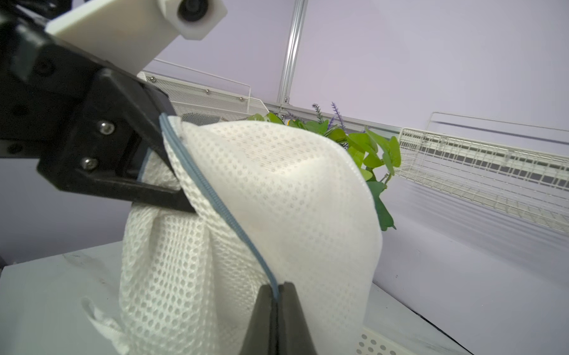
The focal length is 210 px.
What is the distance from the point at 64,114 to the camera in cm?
10.3

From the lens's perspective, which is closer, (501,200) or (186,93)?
(501,200)

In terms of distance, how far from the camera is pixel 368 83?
0.591m

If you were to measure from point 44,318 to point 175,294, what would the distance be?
0.464 metres

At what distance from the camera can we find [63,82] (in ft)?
0.302

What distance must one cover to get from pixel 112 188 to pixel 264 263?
0.090 meters

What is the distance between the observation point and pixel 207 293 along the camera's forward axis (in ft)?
0.317

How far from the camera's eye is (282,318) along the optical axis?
7.4 cm

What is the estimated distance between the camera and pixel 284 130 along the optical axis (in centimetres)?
11.8

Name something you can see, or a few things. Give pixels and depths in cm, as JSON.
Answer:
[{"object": "bag", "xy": [287, 186], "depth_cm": 10.1}]

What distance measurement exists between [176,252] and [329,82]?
0.687 m

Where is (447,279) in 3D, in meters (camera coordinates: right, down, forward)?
(0.361, 0.210, 0.490)

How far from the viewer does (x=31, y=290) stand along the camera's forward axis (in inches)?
14.80

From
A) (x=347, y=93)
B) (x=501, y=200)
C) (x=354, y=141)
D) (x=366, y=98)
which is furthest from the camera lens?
(x=347, y=93)

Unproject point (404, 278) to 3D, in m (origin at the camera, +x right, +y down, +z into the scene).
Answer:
(0.301, 0.237, 0.551)

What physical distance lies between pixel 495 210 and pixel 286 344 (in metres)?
0.553

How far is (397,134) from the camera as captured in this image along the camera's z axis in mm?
532
